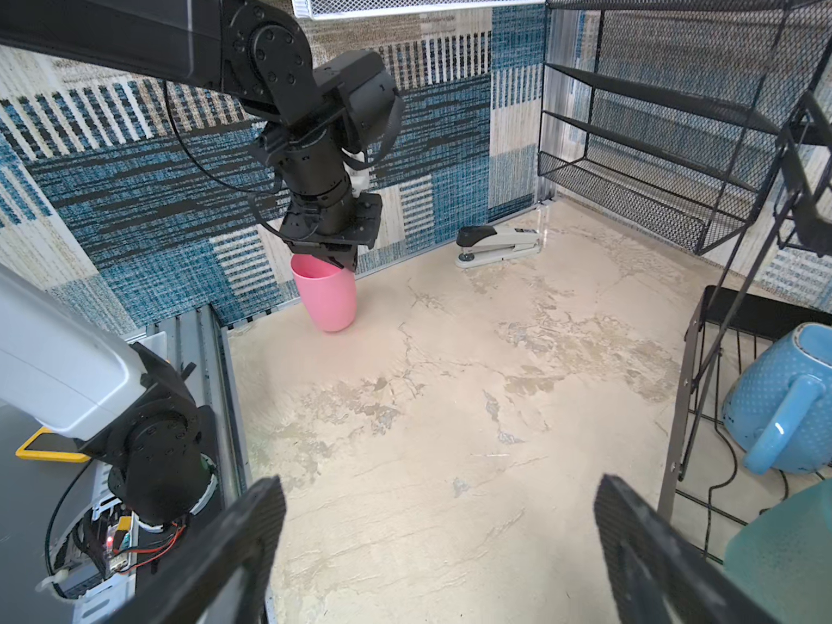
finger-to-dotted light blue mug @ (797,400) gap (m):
0.341
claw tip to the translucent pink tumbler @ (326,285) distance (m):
0.402
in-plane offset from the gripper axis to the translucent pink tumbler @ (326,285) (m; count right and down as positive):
-0.145, 0.111
